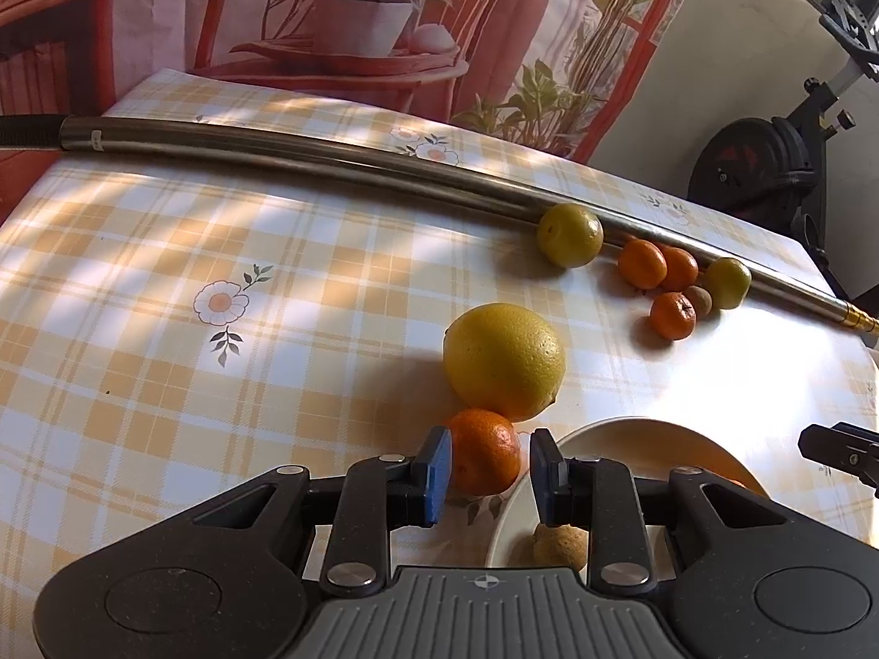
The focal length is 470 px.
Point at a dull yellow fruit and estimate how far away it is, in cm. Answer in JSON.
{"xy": [562, 548], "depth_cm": 17.6}
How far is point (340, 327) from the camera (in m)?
0.241
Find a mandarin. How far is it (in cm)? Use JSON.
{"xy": [484, 452], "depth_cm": 18.8}
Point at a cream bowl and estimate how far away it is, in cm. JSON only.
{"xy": [627, 430], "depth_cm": 23.3}
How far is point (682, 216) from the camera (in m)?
0.485
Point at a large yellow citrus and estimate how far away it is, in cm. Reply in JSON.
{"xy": [504, 359], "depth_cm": 20.5}
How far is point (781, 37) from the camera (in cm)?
108.1
